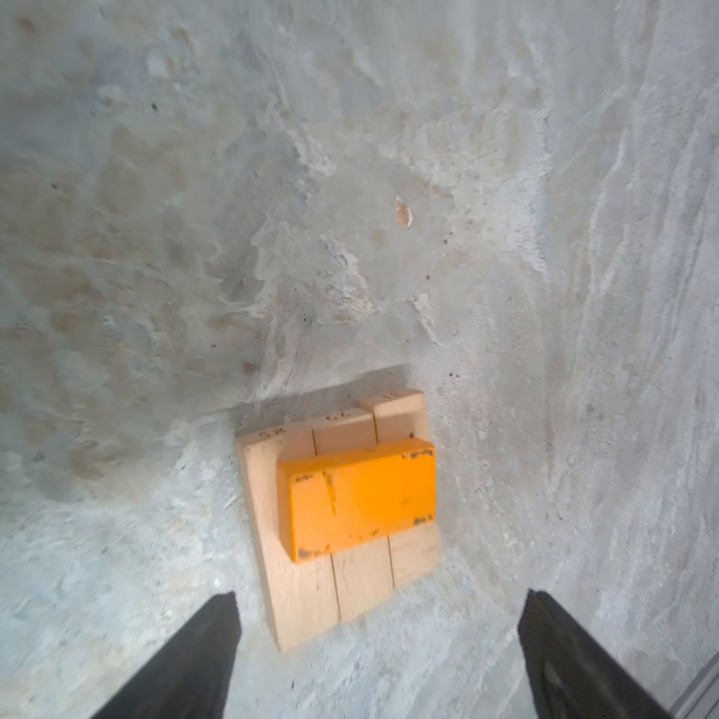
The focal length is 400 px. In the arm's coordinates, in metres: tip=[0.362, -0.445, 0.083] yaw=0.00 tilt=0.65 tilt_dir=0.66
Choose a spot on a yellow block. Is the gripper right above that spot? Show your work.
Yellow block: at (355, 495)
Where the gripper would land: (307, 540)
Error right in the image ≈ 0.017 m
Error up in the image ≈ 0.010 m
Image right, in the arm's axes = (cos(yaw), sin(yaw)) = (cos(0.00), sin(0.00)) = (1.000, 0.000)
Image up, in the arm's axes = (-sin(yaw), cos(yaw)) = (0.000, 1.000)
Move = error right × image right + error up × image up = 0.017 × (1.000, 0.000) + 0.010 × (0.000, 1.000) = (0.017, 0.010) m
Goal = tip + move = (0.362, -0.445) + (0.017, 0.010) = (0.379, -0.435) m
Distance to move = √(0.017² + 0.010²) = 0.01972 m
Lined up (within 0.02 m)? 0.01972 < 0.02, so yes
